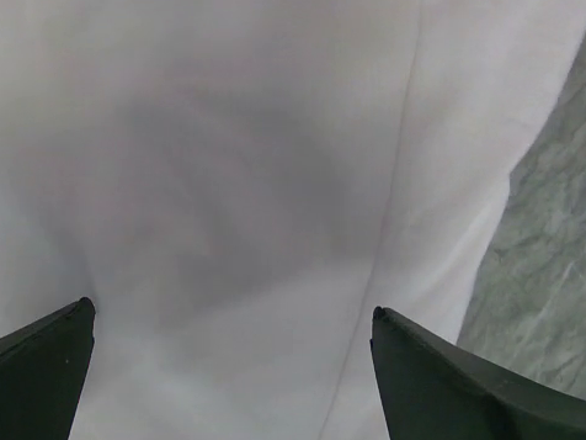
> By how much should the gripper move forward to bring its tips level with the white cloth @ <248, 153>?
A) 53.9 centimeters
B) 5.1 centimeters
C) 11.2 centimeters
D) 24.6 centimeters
B
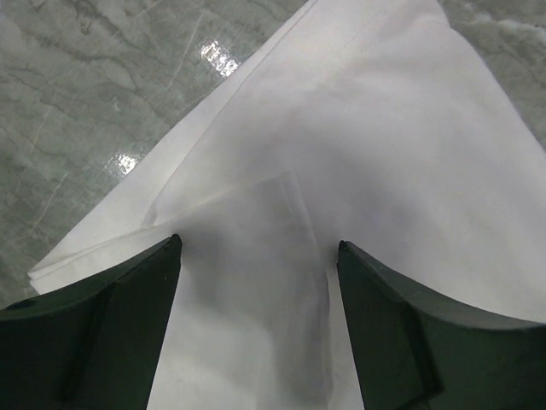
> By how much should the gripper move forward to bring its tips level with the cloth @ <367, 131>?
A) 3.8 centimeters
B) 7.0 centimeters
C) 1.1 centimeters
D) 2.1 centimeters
A
